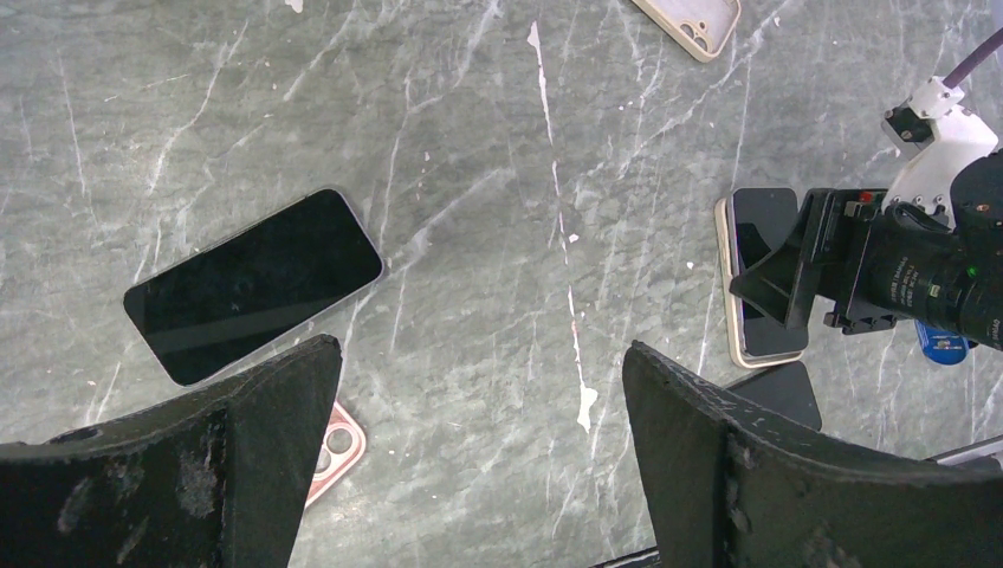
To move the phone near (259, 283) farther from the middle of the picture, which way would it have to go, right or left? left
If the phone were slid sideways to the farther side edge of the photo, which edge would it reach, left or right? right
